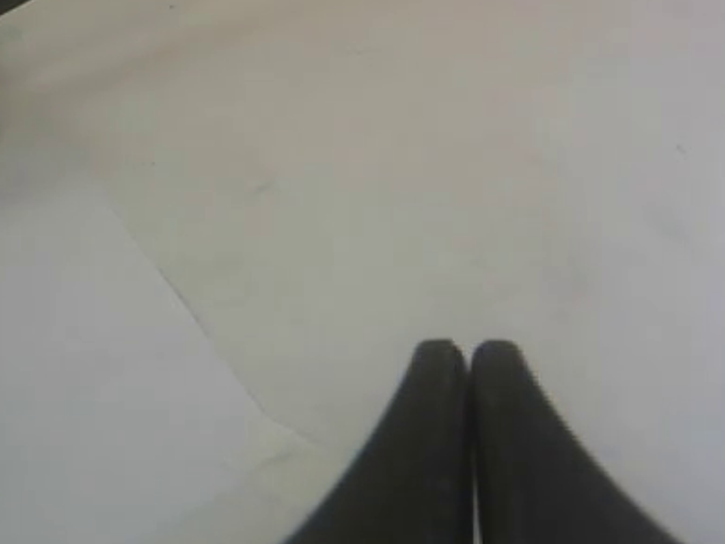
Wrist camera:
1. What distance separates the paper at (45, 356) from the camera?
A: 339 mm B: 159 mm C: 722 mm
A: 339 mm
2. I'm wondering how far the paper at (45, 356) is from the surface at (420, 123).
A: 197 mm B: 106 mm
A: 197 mm
3. Tell me how far into the scene the surface at (161, 425) sits, measured from the camera.
A: 143 mm B: 211 mm C: 313 mm
C: 313 mm
4. dist the surface at (161, 425) to the surface at (248, 351)?
A: 20 mm B: 39 mm
B: 39 mm
5. From where this photo was taken, how far away is the surface at (317, 317)?
A: 572 mm B: 345 mm
B: 345 mm
